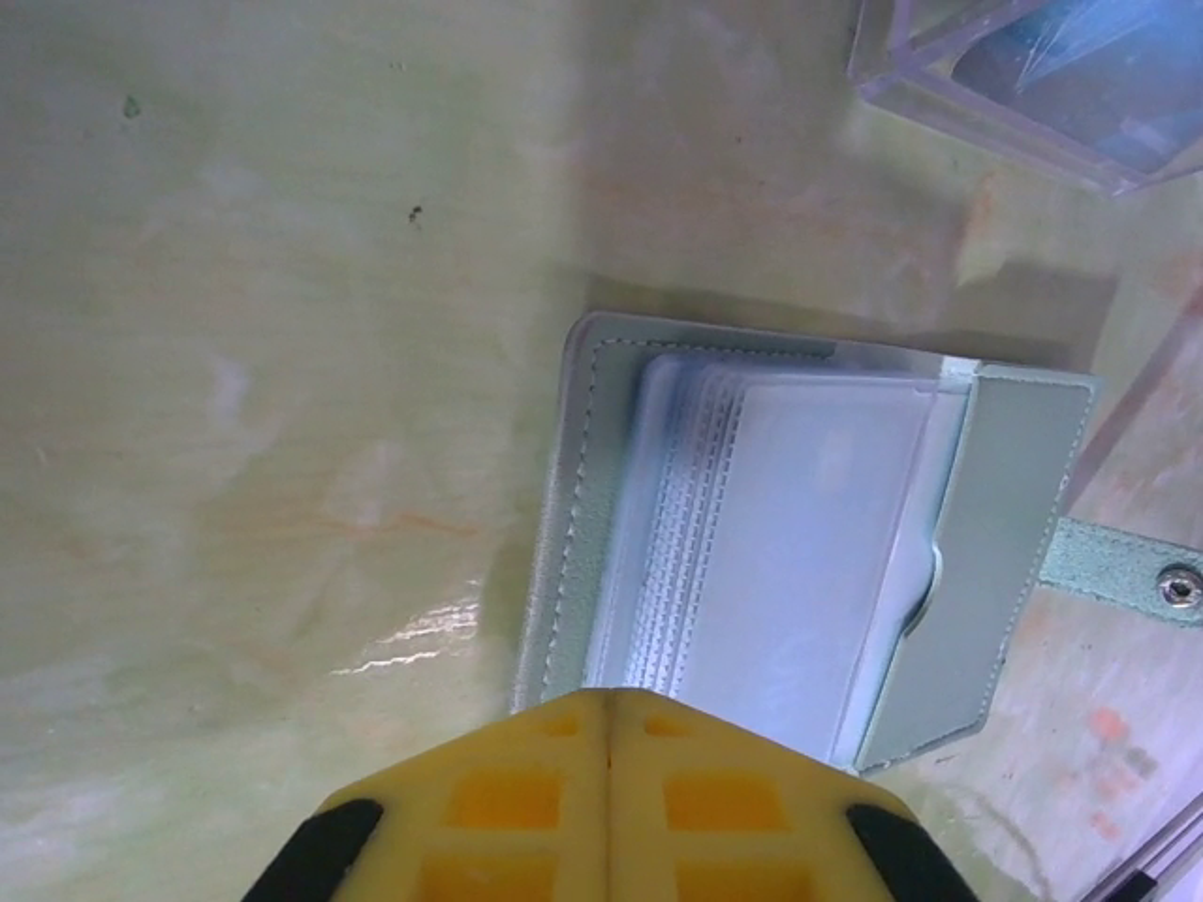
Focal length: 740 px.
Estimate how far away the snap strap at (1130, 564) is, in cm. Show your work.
Physical size ≈ 2.0 cm
Endpoints: (1119, 604), (1139, 535)
Size in pixels = √((1139 − 1119)² + (604 − 535)²) = 72 px
Depth = focal length × physical size / size in pixels = 740 × 2.0 / 72 = 20.6 cm
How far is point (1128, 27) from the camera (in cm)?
11.3
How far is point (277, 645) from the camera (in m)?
0.09
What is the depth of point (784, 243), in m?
0.12
